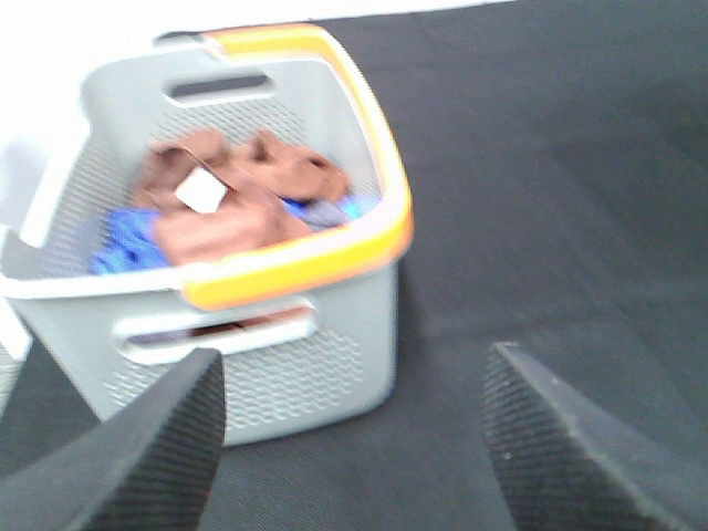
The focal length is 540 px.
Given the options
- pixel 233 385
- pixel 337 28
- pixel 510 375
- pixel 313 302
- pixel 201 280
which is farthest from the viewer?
pixel 337 28

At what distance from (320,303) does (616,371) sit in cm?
28.1

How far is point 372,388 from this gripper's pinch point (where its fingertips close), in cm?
31.7

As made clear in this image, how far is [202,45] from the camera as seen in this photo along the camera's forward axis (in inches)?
22.90

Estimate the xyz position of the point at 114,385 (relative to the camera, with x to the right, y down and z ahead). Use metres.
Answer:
(-0.155, 0.094, 0.359)

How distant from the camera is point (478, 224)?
0.618 meters

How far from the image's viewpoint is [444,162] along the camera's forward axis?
72.0cm

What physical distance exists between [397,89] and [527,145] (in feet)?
0.837

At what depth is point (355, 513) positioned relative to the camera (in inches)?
15.19

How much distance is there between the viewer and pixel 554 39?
3.347ft

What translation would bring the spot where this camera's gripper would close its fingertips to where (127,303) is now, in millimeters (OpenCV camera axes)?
(-127, 4, 190)

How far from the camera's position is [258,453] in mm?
425

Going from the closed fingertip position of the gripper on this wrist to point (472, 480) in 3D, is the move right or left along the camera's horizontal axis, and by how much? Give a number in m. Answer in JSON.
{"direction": "right", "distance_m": 0.088}

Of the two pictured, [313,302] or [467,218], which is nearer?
[313,302]

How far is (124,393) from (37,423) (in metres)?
0.150

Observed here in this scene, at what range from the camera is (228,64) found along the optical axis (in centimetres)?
59.5

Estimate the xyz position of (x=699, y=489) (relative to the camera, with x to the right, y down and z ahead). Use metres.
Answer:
(0.042, 0.030, 0.067)

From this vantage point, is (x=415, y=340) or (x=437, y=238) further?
(x=437, y=238)

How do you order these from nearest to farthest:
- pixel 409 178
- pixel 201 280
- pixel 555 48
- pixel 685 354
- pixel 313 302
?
pixel 201 280 < pixel 313 302 < pixel 685 354 < pixel 409 178 < pixel 555 48

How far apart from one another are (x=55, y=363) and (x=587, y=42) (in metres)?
0.973

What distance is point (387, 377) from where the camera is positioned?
434mm

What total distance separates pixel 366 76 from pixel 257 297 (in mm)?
712

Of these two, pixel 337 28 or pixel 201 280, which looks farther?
pixel 337 28

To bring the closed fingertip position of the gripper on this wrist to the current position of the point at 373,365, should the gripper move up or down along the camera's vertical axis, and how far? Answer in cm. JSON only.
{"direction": "down", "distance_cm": 6.1}

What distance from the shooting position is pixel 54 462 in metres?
0.074

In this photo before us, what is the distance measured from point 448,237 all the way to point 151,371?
1.171 feet

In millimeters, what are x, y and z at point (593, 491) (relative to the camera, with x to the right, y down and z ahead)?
(32, 33, 73)
